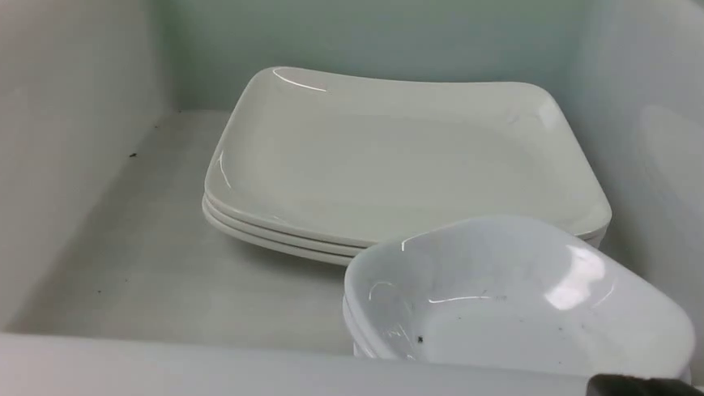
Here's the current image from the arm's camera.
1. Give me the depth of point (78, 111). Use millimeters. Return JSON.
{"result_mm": 448}
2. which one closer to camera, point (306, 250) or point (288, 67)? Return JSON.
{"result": "point (306, 250)"}
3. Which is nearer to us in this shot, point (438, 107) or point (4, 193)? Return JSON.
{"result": "point (4, 193)"}
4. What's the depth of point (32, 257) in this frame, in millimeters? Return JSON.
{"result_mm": 392}
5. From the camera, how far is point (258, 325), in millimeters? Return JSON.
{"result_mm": 368}
